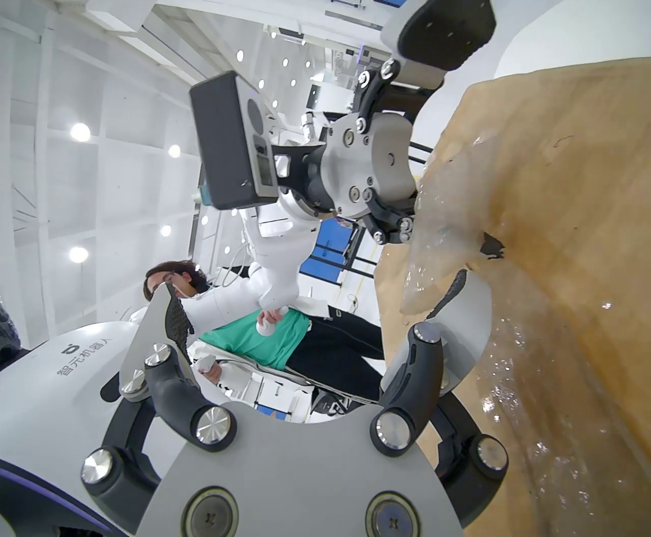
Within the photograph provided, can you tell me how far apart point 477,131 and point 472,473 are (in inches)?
9.26

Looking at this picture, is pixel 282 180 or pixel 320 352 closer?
pixel 282 180

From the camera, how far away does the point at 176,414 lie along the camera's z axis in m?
0.061

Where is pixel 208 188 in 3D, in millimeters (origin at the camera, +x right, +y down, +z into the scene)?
(-58, -42, 136)

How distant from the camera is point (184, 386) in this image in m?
0.068

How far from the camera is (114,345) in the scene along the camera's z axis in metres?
0.342

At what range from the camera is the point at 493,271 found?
0.145m

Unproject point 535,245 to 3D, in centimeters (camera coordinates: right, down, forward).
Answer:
(11.6, -1.0, 11.8)

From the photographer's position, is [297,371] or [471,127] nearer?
[471,127]

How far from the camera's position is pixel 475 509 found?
0.054 meters

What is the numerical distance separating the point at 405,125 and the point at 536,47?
0.445m

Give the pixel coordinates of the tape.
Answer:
[442,235]

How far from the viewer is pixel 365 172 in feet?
0.554

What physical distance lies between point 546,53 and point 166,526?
2.002ft

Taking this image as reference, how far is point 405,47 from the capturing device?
0.384ft

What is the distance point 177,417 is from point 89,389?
33.9 centimetres

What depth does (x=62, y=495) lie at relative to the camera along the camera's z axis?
0.216 metres

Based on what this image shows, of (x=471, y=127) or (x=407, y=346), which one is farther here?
(x=471, y=127)
